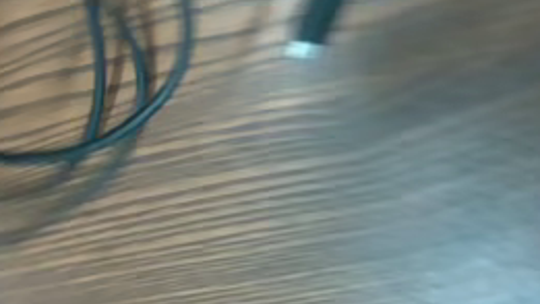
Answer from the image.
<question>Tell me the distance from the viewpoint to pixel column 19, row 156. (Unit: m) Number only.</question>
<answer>0.27</answer>
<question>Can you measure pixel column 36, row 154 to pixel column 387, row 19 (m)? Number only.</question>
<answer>0.15</answer>
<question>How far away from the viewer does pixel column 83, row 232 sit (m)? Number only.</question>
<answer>0.27</answer>
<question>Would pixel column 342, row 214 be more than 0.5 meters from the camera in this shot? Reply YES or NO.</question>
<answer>NO</answer>
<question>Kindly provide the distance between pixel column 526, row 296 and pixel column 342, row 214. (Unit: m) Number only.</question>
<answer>0.07</answer>
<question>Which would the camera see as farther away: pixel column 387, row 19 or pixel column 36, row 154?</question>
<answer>pixel column 36, row 154</answer>
